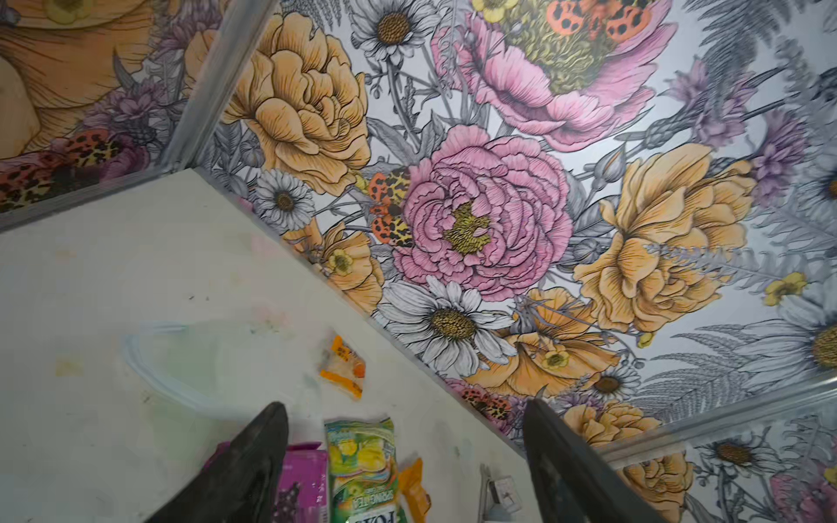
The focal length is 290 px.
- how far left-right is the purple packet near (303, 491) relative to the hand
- Best guess: 121 mm left.
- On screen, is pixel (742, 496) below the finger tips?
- Yes.
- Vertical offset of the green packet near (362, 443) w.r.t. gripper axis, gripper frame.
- 375 mm down in the tool frame.
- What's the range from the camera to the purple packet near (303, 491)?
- Estimated at 347 mm.
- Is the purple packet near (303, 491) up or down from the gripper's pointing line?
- The gripper should go down.
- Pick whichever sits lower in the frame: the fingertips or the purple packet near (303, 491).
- In the frame, the purple packet near (303, 491) appears lower than the fingertips.
